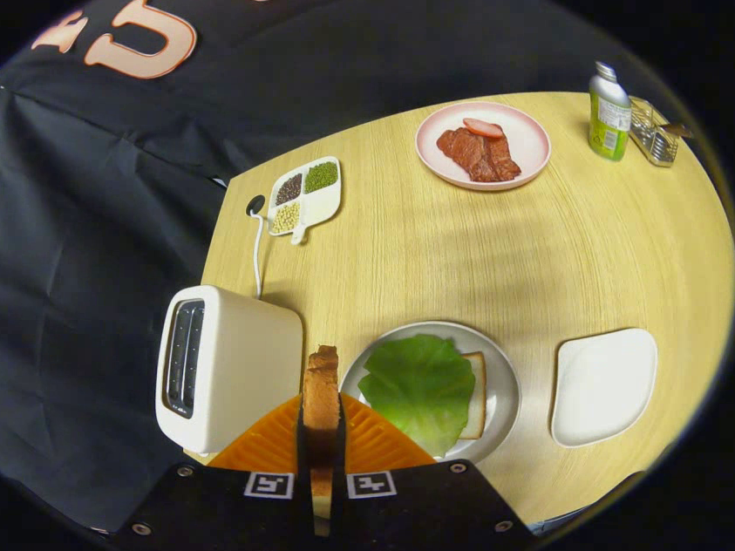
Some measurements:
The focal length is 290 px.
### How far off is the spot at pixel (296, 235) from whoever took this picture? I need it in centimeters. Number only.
44.0

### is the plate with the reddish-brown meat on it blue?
no, that plate is pink

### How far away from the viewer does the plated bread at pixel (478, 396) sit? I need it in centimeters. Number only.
25.3

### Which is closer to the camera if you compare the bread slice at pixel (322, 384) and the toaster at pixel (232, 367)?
bread slice

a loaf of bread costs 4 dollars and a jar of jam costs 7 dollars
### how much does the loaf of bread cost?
the loaf of bread costs 4 dollars.

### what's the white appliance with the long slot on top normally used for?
it's normally used for toasting bread.

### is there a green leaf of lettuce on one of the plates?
yes, there is

